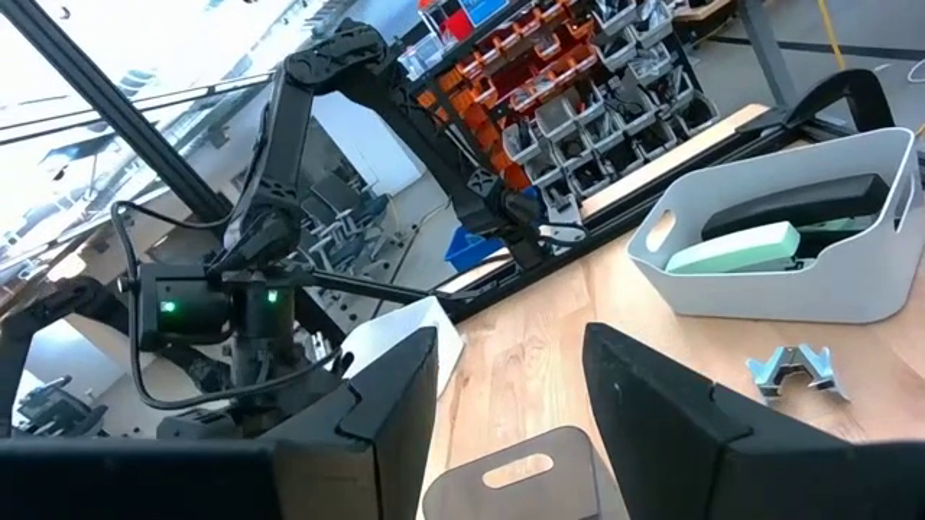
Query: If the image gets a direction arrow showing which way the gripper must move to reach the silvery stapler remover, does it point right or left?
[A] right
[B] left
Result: [A]
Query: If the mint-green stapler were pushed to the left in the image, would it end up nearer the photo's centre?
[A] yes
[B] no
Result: [A]
